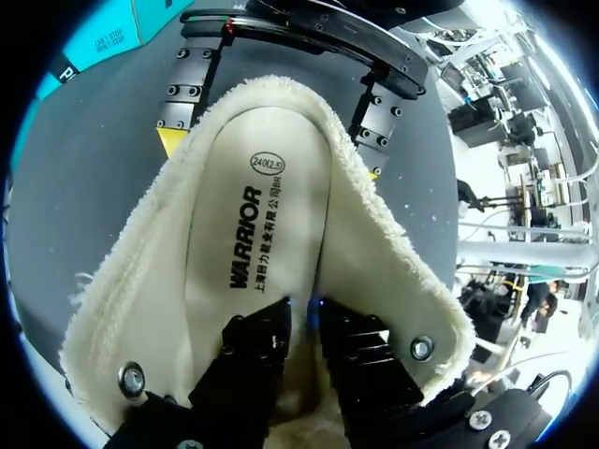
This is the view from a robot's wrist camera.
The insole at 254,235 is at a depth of 3.6 inches.
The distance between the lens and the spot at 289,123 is 3.4 inches.
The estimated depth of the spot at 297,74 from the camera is 5.1 inches.
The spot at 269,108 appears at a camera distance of 3.3 inches.
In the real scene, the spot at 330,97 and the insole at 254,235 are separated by 5.2 inches, point to point.
